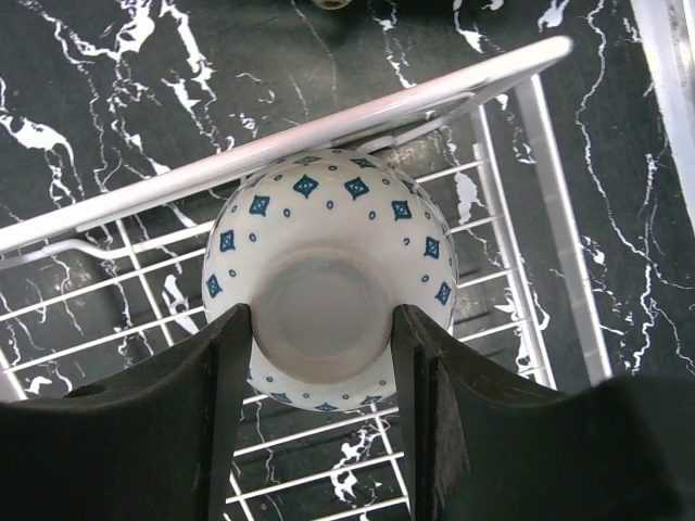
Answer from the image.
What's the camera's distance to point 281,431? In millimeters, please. Depth: 267 millimeters.
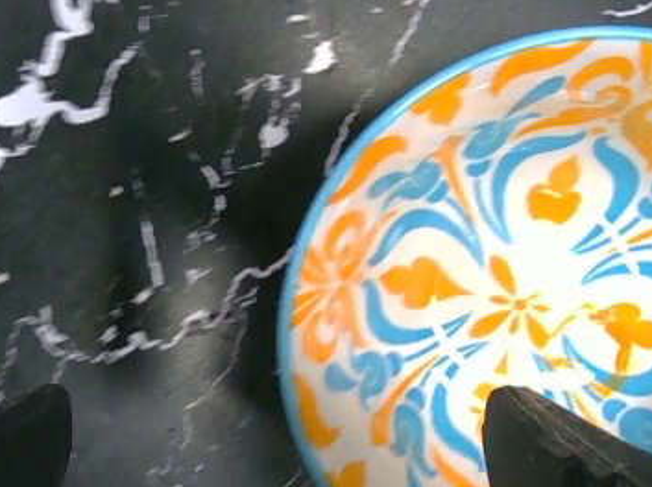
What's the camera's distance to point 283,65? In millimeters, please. Depth: 185 millimeters.
